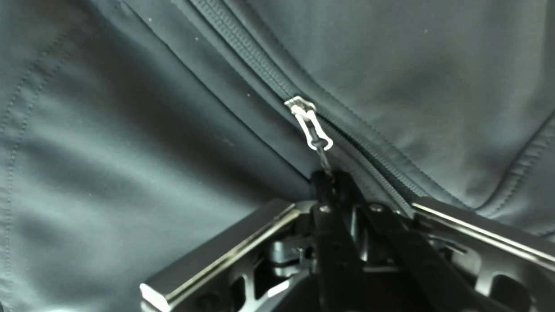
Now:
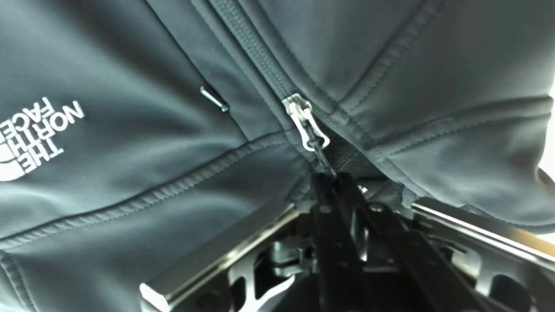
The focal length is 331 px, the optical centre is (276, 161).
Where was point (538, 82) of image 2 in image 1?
out of view
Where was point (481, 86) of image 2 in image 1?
out of view
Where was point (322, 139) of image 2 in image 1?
moved
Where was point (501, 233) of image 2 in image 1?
moved
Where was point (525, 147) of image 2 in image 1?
out of view
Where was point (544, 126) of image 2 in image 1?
out of view
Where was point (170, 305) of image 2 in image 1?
on the gripper
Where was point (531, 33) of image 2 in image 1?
out of view
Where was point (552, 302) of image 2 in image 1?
on the gripper
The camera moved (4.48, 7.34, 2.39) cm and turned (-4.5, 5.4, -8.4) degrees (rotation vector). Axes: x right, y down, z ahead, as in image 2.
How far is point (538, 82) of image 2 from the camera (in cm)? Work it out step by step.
In image 1: out of view, so can't triangulate
Depth: about 15.7 cm
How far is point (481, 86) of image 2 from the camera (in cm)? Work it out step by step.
In image 1: out of view, so can't triangulate
Depth: about 15.7 cm
